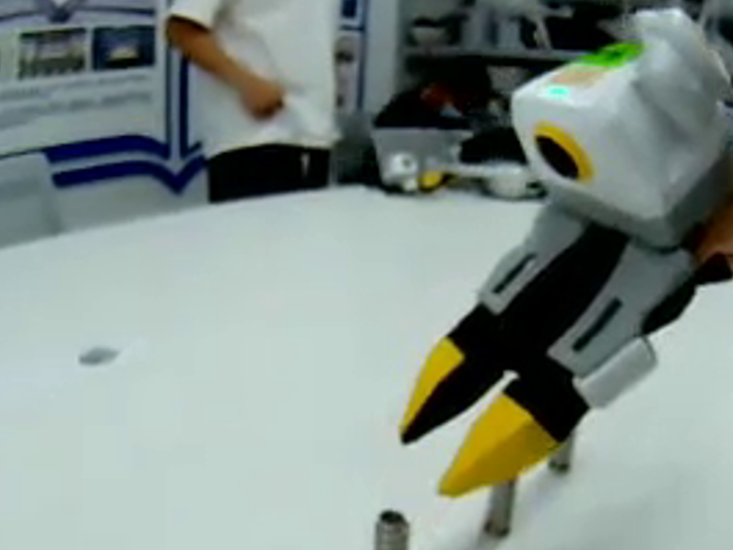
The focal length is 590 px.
The distance from the camera to point column 728, row 391 is 46 centimetres.
The difference in camera distance, point column 128, row 23 minus point column 396, row 194, is 63 centimetres.
Measured from the camera, point column 360, row 31 is 271 centimetres away.
